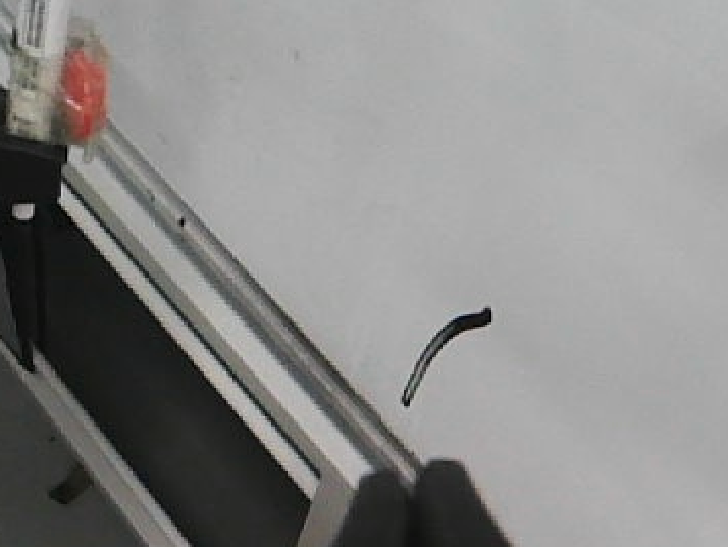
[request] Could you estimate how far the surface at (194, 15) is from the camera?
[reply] Approximately 0.361m
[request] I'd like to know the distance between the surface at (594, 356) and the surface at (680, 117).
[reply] Approximately 0.082m
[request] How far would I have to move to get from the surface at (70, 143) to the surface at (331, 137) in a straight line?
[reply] Approximately 0.083m
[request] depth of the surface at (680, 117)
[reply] Approximately 0.220m
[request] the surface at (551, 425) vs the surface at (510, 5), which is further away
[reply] The surface at (551, 425)
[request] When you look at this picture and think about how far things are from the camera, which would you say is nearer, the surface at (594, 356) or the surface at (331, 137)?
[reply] The surface at (594, 356)
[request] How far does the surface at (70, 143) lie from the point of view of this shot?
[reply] Approximately 0.326m
